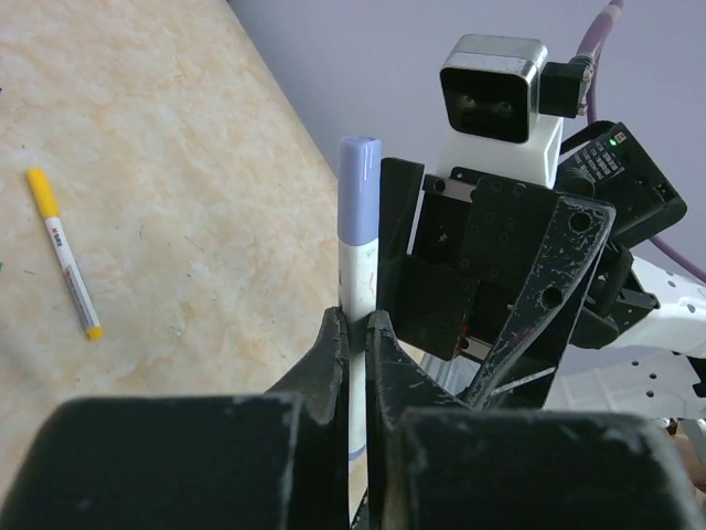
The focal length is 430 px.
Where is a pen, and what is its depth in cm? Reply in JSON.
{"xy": [47, 207], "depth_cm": 32.9}
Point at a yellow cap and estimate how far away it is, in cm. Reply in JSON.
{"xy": [40, 187], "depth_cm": 33.0}
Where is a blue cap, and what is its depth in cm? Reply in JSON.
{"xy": [359, 151], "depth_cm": 12.1}
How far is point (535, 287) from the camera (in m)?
0.174
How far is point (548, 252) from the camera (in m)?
0.175
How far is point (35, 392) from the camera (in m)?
0.280
